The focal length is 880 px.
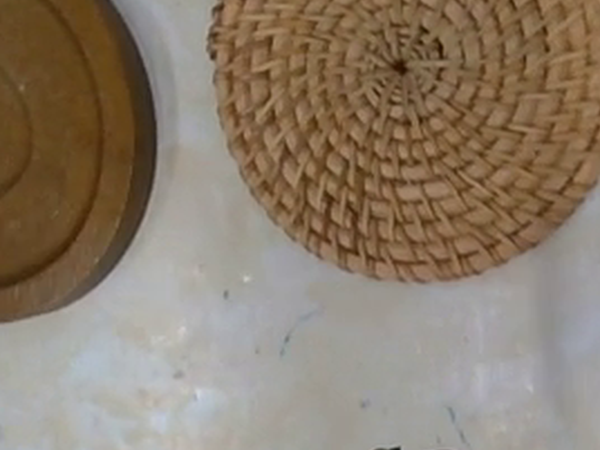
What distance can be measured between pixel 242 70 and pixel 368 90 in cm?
3.4

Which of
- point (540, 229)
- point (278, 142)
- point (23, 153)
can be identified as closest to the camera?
point (540, 229)

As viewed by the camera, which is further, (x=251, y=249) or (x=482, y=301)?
(x=251, y=249)

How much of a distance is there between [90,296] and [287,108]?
82mm

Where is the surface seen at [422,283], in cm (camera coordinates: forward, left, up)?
(22.1, -3.1, -1.5)

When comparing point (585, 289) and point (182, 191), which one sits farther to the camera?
point (182, 191)

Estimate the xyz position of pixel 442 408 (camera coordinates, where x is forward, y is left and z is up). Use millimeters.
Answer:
(225, -37, -48)

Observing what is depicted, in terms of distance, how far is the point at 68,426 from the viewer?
0.270 meters

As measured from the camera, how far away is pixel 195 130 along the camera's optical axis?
0.247 m

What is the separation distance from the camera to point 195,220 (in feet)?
0.818

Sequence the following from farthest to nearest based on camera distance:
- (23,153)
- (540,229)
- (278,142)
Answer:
(23,153), (278,142), (540,229)

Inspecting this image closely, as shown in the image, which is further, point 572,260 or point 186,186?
point 186,186

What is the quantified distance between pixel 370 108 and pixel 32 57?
0.312ft

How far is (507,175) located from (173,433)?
0.121 m

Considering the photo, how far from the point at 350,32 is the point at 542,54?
48 mm

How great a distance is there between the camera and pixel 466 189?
0.706 feet

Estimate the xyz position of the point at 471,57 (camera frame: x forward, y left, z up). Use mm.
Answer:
(213, -41, 40)

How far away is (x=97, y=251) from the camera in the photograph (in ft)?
0.819

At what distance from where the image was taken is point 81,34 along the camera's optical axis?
24.6 cm

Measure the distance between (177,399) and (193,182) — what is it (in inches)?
2.44

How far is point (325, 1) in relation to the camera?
22.7 centimetres

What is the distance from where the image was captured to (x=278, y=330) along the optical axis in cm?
24.2

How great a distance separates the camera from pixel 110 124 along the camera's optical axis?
24.5 centimetres
